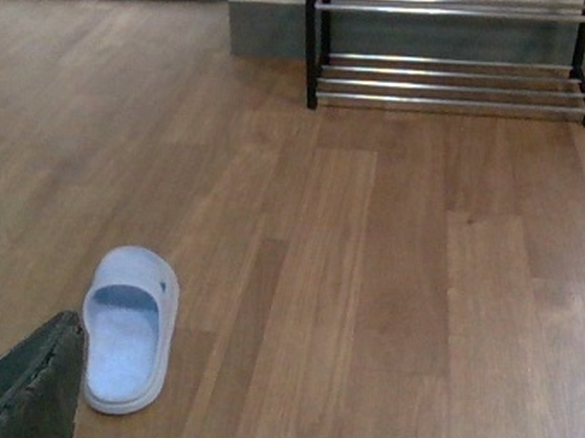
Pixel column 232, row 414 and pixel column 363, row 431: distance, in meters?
0.135 m
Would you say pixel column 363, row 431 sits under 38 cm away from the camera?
No
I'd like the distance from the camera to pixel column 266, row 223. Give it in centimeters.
98.1 cm
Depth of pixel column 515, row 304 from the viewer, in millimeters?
828 mm
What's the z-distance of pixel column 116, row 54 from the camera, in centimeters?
151.4 cm
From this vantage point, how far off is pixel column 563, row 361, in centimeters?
75.3 cm
